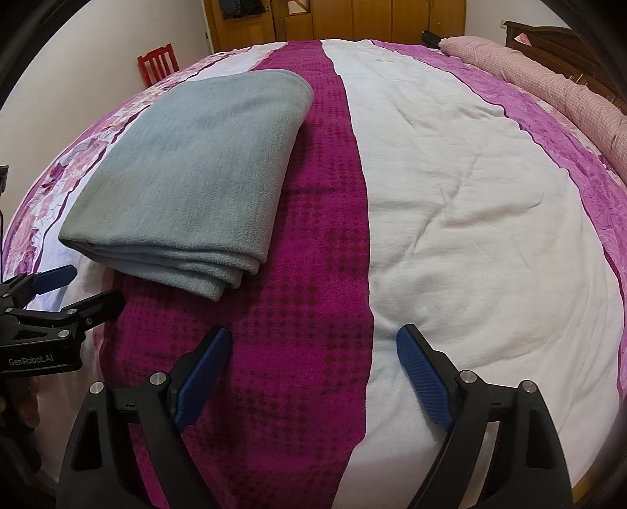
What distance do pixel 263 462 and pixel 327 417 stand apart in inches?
1.44

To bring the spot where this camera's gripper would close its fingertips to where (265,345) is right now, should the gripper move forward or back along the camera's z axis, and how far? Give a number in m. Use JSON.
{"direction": "back", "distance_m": 0.028}

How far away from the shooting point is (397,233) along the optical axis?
12.0cm

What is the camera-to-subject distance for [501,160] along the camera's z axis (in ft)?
0.521

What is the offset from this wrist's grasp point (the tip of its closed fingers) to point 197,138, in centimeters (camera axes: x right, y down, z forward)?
(-7.7, -11.8, 0.0)

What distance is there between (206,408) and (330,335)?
6.8cm

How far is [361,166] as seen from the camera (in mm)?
151

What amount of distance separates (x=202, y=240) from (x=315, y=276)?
54 mm

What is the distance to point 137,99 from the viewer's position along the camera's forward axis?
1.552ft

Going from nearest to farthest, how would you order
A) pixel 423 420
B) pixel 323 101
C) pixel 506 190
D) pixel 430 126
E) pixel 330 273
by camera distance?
pixel 423 420
pixel 330 273
pixel 506 190
pixel 430 126
pixel 323 101

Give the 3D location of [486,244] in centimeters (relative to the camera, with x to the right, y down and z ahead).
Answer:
(10.2, -1.0, 11.5)

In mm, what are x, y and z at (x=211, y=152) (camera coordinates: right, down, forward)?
(-58, -62, 118)

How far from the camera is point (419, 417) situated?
8.0 centimetres

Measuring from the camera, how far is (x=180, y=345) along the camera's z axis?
10.3cm

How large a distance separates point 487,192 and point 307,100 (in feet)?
0.489

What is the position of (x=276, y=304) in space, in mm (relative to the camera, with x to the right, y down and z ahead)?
(-17, 19, 109)

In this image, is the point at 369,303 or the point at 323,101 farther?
the point at 323,101

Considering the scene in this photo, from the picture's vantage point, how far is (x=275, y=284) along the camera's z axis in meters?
0.114

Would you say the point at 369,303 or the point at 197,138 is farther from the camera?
the point at 197,138

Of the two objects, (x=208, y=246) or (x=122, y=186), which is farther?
(x=122, y=186)

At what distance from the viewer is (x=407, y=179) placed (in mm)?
143

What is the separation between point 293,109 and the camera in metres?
0.133

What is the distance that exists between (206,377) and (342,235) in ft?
0.303

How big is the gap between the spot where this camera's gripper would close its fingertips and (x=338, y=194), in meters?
0.078

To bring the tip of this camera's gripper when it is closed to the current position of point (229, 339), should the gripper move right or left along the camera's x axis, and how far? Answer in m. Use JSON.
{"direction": "left", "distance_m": 0.039}

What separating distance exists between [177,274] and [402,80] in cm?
40.3

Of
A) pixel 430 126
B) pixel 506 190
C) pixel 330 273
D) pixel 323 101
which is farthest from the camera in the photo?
pixel 323 101
